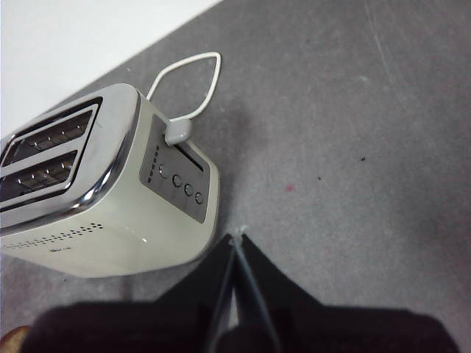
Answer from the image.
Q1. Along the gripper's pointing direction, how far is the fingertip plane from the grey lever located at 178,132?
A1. about 20.9 centimeters

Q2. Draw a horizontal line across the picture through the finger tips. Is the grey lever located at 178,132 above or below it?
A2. above

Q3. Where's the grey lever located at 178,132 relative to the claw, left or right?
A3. left

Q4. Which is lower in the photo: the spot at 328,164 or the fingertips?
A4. the fingertips

